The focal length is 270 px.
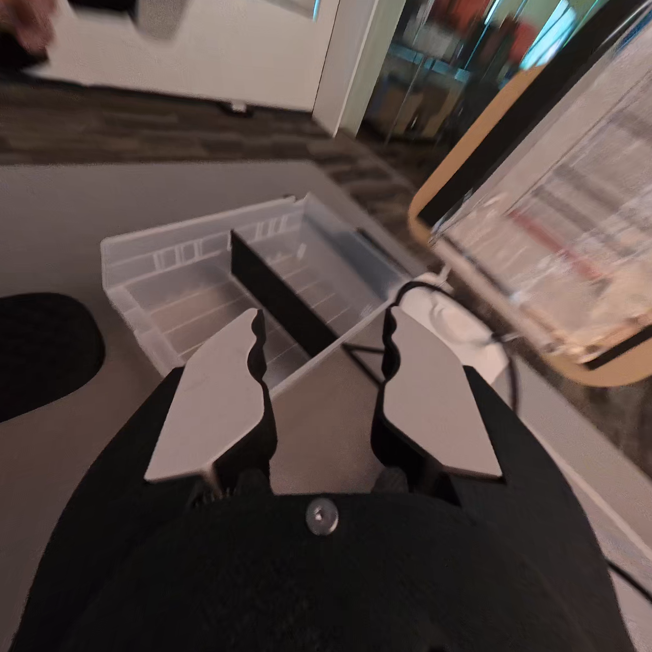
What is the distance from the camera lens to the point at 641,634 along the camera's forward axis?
30.5 centimetres

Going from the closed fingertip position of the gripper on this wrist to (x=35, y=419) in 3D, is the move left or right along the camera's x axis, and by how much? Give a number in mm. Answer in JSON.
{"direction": "left", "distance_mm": 258}

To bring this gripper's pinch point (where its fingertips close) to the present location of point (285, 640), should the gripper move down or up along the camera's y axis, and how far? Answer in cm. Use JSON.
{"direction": "down", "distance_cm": 5.0}

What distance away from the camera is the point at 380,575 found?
0.043 meters

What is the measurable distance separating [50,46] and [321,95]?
7.169 ft

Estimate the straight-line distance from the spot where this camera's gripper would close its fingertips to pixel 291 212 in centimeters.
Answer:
32.3

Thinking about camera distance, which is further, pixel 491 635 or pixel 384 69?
pixel 384 69

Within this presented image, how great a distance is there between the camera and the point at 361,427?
0.338 m

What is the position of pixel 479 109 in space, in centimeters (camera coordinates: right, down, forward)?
(148.4, -208.8, 264.2)

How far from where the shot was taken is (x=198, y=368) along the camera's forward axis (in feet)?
0.296

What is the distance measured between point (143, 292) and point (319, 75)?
3562 millimetres

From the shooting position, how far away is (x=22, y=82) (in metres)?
1.708

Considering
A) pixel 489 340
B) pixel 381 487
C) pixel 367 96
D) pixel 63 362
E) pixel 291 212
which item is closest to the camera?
pixel 381 487

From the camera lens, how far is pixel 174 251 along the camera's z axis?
310 millimetres

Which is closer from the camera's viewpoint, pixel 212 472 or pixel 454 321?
pixel 212 472

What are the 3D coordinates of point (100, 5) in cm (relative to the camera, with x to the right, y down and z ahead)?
(-10.9, -15.5, 13.2)

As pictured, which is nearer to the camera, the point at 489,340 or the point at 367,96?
the point at 489,340

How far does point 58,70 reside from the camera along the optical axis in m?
1.762

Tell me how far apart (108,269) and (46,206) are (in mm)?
225

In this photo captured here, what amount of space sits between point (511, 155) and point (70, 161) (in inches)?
80.73

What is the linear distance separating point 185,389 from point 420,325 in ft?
0.290

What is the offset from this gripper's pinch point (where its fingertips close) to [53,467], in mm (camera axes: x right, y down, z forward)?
(-228, 126, 85)

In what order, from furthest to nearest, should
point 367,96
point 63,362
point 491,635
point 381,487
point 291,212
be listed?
point 367,96 > point 291,212 > point 63,362 > point 381,487 > point 491,635

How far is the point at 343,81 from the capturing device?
2692 mm

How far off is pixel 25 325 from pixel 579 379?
597 millimetres

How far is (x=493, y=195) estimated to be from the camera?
0.347 metres

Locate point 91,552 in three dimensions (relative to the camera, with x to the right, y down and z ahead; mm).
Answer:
(-42, 41, 49)
